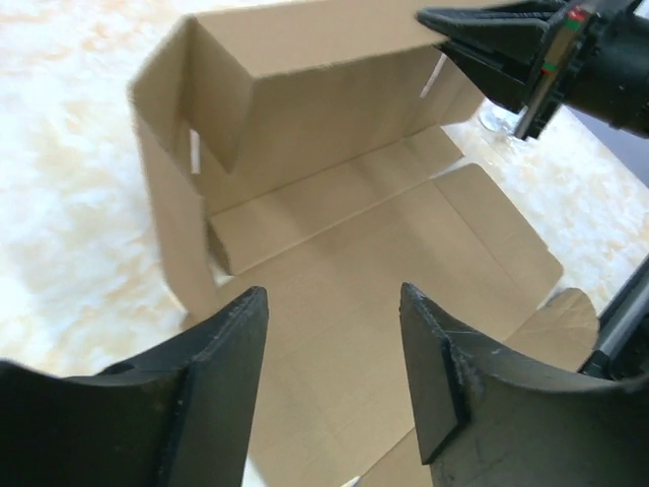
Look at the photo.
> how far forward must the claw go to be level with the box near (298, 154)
~8.1in
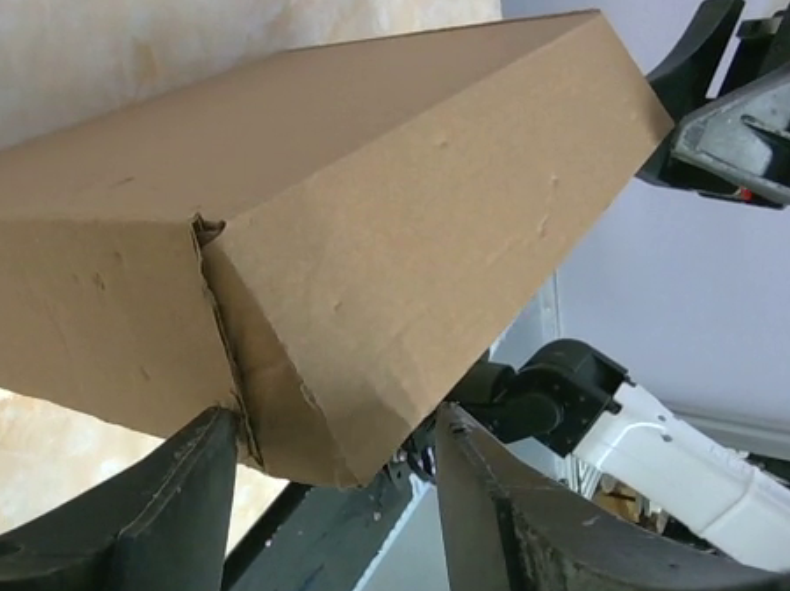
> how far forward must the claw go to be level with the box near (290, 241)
~0.9in
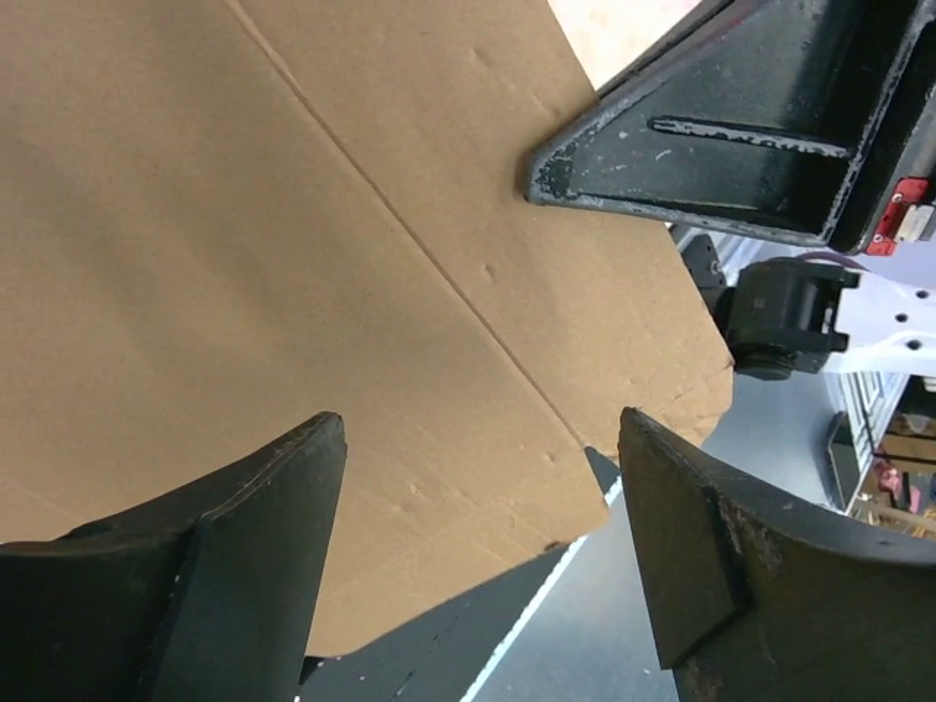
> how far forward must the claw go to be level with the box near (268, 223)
~1.6in
